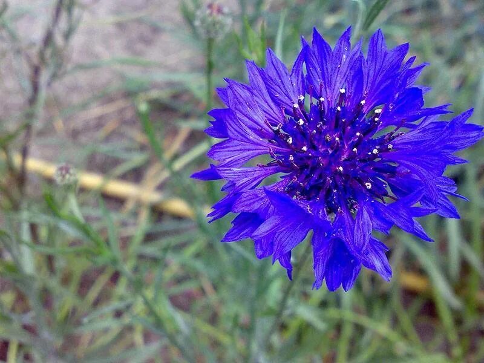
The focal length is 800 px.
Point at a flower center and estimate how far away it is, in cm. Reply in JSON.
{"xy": [333, 153], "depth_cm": 12.4}
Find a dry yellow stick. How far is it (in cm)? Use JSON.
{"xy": [173, 209], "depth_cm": 22.4}
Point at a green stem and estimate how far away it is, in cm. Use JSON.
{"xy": [287, 296], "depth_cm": 13.2}
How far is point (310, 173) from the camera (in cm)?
12.3
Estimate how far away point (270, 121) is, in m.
0.126
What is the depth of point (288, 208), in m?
0.109
